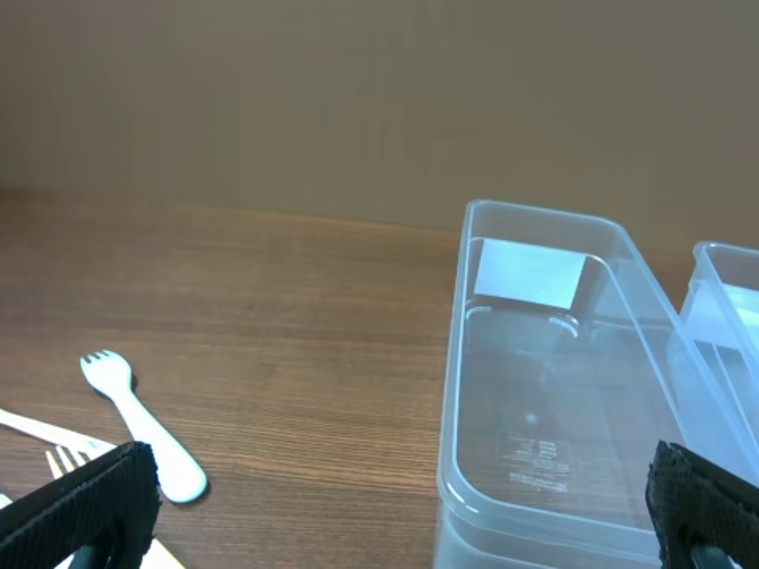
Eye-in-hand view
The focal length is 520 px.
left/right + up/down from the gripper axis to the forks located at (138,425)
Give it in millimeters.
The alignment correction needed for the forks located at (138,425) in the gripper's frame is 162 millimeters left and 141 millimeters down.
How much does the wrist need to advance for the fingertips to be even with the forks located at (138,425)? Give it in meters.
0.170 meters forward.
